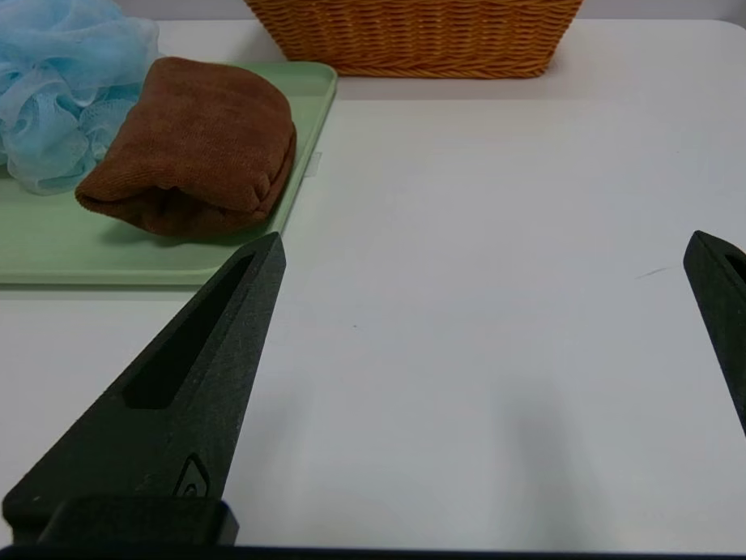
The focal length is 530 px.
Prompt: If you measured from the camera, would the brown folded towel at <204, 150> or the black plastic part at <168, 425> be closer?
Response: The nearer one is the black plastic part.

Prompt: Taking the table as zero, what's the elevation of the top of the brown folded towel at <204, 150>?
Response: It reaches 0.065 metres.

